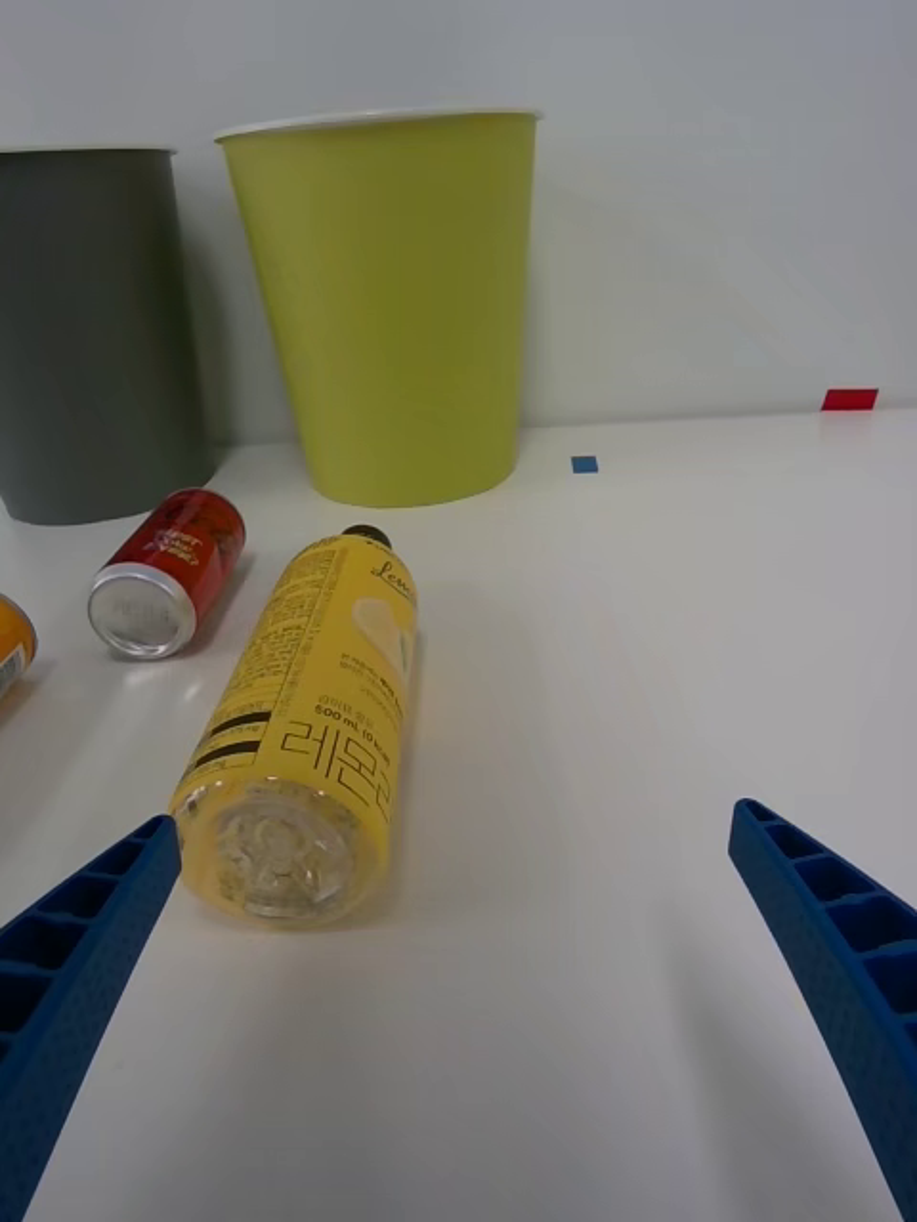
Turning the photo upside down by flipping it top to bottom, on which side would the gray bin at pixel (88, 344) appear, left or right?
Answer: left
In a left-to-right mirrored copy of this picture, which half holds the gray bin at pixel (88, 344): right or left?
Answer: right
